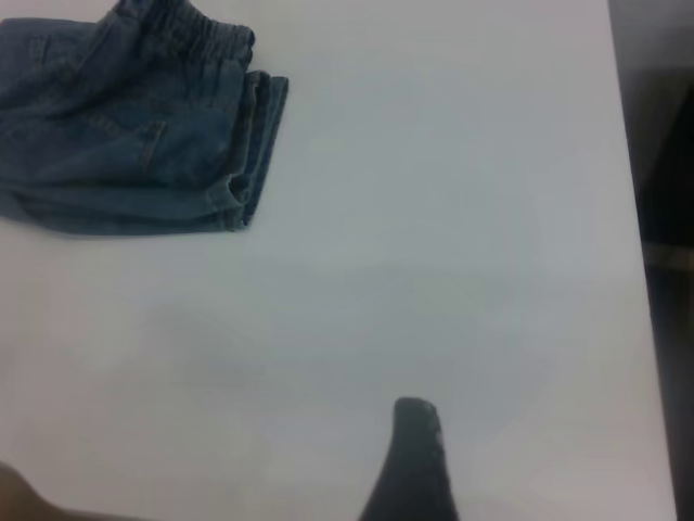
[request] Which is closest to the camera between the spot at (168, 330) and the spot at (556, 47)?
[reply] the spot at (168, 330)
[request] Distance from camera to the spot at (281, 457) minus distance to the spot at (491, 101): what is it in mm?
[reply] -178 mm
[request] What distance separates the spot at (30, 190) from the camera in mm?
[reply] 535 mm
